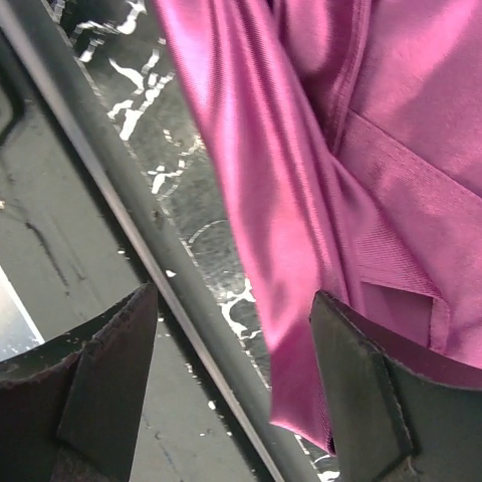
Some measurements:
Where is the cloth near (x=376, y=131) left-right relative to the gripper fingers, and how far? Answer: 60 millimeters to the right
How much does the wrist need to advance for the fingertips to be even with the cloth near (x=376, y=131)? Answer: 57 millimeters
